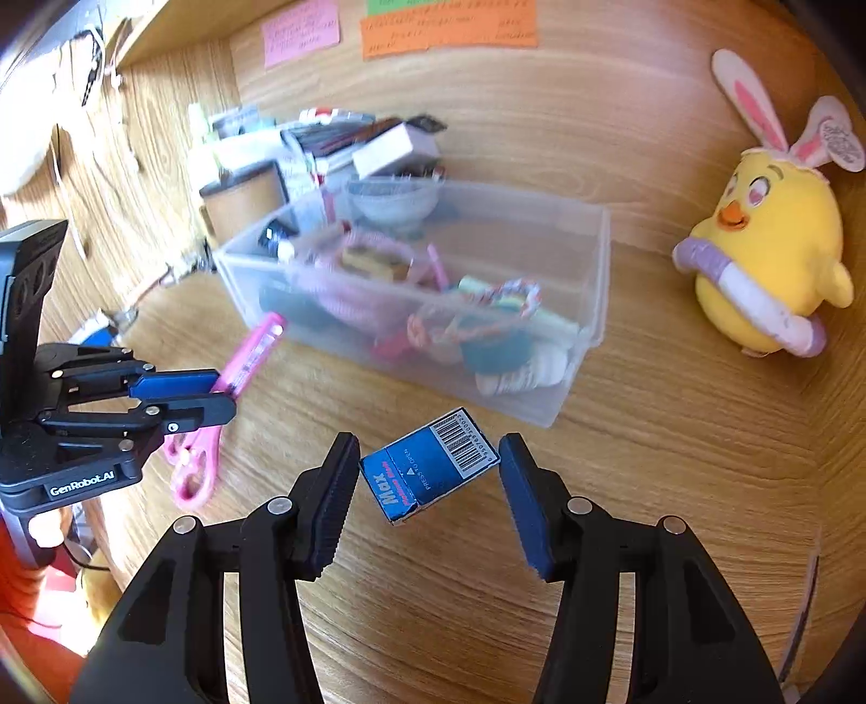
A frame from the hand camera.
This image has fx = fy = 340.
The range from the camera to the small blue Max box at (430, 465) is 11.7cm.
The estimate for the length of the small blue Max box at (430, 465) is 4.7cm.
